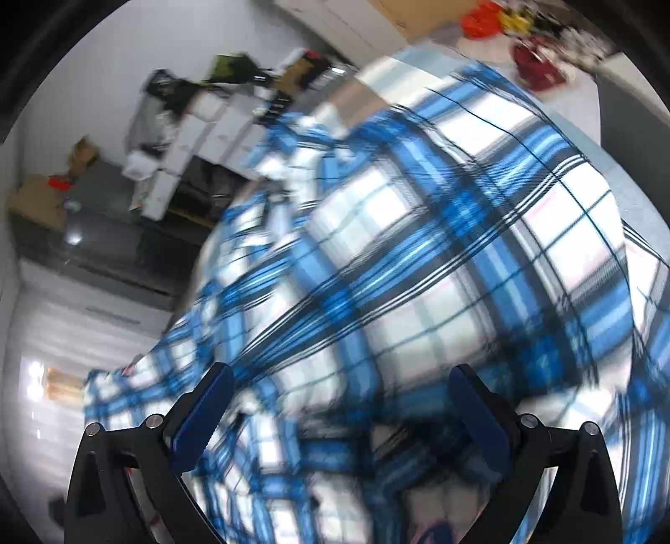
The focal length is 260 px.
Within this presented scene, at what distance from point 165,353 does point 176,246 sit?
5.091 feet

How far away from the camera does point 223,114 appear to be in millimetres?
912

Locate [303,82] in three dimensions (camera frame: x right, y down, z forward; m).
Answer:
(-0.153, -0.800, 0.756)

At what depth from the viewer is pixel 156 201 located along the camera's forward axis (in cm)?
115.4

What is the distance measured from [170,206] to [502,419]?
185.0 cm

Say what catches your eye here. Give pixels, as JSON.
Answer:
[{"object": "plaid shirt", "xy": [419, 251]}]

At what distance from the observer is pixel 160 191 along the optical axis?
43.76 inches

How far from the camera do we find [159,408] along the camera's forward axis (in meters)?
0.287

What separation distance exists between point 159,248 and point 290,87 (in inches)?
55.65

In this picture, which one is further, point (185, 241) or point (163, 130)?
point (185, 241)

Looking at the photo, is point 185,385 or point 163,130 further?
point 163,130

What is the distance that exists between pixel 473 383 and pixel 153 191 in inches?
63.63

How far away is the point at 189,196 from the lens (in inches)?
62.14

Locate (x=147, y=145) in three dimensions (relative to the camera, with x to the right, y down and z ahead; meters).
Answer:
(-1.046, -0.766, 0.921)

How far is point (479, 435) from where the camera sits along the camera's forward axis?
73mm

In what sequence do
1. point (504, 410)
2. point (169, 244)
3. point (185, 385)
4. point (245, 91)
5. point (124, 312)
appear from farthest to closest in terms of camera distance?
point (124, 312)
point (169, 244)
point (245, 91)
point (185, 385)
point (504, 410)

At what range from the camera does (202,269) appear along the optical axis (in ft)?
1.489

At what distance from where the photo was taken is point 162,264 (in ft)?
5.371
